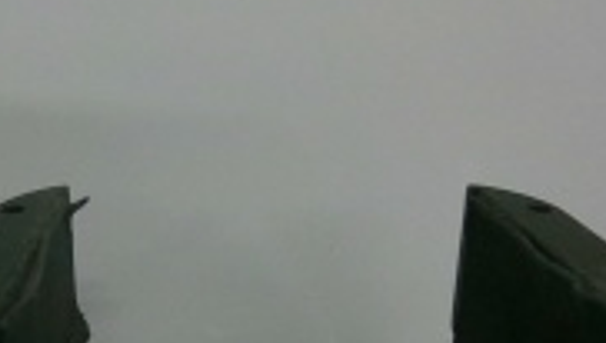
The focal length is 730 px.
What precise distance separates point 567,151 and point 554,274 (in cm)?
12.2

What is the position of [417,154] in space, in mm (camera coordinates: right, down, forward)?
(25, -4, 168)

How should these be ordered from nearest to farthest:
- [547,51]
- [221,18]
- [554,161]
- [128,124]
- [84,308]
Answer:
[84,308], [128,124], [221,18], [554,161], [547,51]

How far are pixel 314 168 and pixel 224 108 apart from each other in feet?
0.073

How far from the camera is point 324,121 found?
16.0 cm

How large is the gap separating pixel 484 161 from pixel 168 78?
0.079 m

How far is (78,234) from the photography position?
11.5 centimetres

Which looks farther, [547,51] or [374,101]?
[547,51]

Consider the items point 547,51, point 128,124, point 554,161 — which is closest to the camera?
point 128,124

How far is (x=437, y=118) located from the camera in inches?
7.10

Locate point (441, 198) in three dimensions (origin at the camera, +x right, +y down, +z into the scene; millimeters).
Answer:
(29, 6, 163)

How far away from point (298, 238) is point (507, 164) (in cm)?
6.8

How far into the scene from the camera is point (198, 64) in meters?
0.153

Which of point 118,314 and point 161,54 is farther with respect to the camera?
point 161,54

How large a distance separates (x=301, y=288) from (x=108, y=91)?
52 mm

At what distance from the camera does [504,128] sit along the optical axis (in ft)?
0.624

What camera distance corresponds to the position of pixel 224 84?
0.153 metres

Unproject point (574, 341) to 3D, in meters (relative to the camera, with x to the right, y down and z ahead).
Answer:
(0.028, 0.018, 0.080)

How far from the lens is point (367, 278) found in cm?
13.9

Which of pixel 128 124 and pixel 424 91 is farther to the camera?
pixel 424 91

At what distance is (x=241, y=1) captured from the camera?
173 millimetres

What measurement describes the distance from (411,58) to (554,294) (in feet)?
0.378

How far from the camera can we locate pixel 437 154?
0.171m
